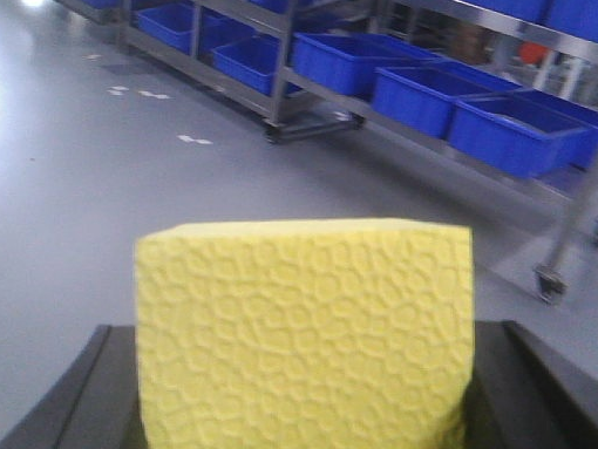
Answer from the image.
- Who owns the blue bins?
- Can't tell from the photo.
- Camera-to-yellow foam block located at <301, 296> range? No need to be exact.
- Close to 9 centimeters.
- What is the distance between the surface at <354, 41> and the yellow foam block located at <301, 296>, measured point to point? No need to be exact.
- Roughly 278 centimeters in a straight line.
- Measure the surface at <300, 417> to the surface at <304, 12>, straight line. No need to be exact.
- Around 271 centimeters, point to point.
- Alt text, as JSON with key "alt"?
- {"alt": "A yellow textured object held up close above a grey floor, with blue bins on wheeled metal racks behind"}
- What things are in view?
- A yellow textured object, dark gripper parts at the bottom edge, blue bins, wheeled metal racks and a grey floor are in view.
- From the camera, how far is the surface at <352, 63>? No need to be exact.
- About 236 centimeters from the camera.
